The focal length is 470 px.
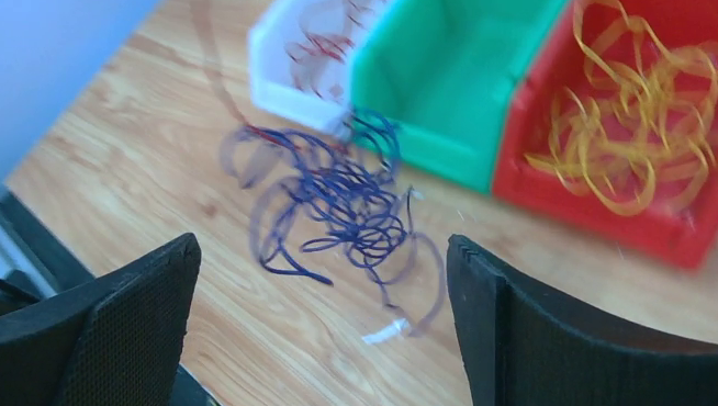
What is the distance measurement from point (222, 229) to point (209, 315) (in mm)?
78

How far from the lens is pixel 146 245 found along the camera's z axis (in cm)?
45.2

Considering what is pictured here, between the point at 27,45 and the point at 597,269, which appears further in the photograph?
the point at 27,45

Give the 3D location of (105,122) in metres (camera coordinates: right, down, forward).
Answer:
(-0.317, -0.101, 0.574)

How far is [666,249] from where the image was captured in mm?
261

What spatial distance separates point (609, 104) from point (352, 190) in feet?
0.661

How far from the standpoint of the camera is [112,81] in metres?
0.612

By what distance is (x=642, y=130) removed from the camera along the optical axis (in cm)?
32.2

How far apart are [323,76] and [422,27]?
12.2 centimetres

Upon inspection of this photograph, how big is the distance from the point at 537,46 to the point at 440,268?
0.160 meters

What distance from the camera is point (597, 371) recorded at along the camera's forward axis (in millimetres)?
64

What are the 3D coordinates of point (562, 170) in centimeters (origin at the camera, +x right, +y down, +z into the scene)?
(12.1, -1.9, 28.4)

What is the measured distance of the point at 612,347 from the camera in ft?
0.205

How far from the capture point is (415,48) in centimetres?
38.8

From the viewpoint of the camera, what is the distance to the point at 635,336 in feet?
0.238

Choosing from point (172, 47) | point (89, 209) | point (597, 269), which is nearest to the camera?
point (597, 269)

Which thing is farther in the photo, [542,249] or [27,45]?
[27,45]

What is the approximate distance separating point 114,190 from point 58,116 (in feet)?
0.818

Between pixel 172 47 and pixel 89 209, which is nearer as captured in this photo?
pixel 89 209

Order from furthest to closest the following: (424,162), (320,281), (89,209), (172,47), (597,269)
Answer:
(172,47) → (89,209) → (320,281) → (424,162) → (597,269)

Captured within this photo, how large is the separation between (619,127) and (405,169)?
0.156 metres

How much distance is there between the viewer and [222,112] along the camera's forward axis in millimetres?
501

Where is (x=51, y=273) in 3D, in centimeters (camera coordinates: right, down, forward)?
(-32.7, 7.5, 48.9)
